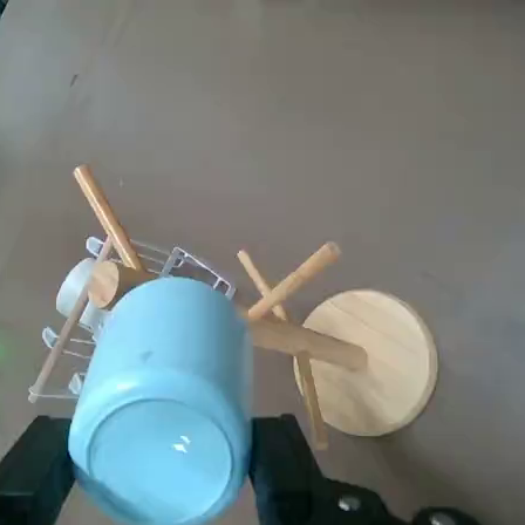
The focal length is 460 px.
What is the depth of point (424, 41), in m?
0.505
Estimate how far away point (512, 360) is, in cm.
39.1
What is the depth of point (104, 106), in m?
0.932
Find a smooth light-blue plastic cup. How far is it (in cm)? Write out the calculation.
Location: (162, 428)
Opposite edges: (77, 402), (249, 406)
Size in pixels = sqrt((249 - 77)^2 + (406 - 402)^2) = 172 px
Physical size ≈ 4.7 cm
Depth = focal length * physical size / size in pixels = 460 * 4.7 / 172 = 12.6 cm
